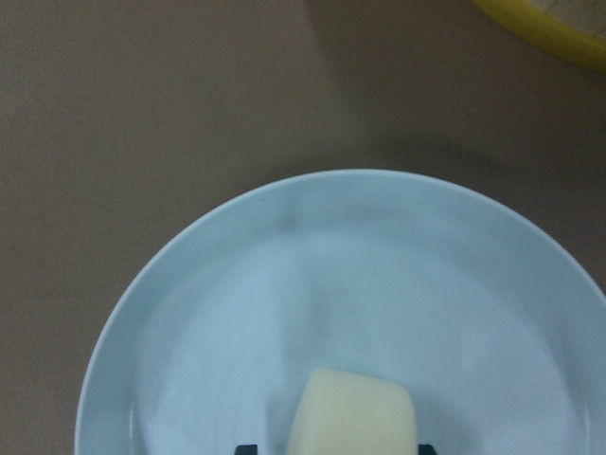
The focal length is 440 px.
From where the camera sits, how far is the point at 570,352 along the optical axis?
0.149m

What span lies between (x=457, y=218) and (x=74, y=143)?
14.3cm

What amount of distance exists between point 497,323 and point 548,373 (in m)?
0.024

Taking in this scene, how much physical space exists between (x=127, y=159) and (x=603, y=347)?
0.584ft

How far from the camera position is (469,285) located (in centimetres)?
15.5

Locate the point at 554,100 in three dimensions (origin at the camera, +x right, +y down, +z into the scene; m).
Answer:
(0.092, -0.047, 0.160)

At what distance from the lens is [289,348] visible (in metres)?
0.160

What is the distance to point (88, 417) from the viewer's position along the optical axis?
0.473 ft

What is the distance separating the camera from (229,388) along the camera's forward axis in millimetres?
160

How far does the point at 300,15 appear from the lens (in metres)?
0.164

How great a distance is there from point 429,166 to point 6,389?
0.599 feet

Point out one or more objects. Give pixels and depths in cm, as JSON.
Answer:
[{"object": "bun", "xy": [352, 419], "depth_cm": 13.1}]

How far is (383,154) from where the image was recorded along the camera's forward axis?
0.532ft

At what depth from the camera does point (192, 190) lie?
16.5cm

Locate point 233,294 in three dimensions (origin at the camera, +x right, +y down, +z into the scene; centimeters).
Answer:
(-2.5, 2.4, 15.9)
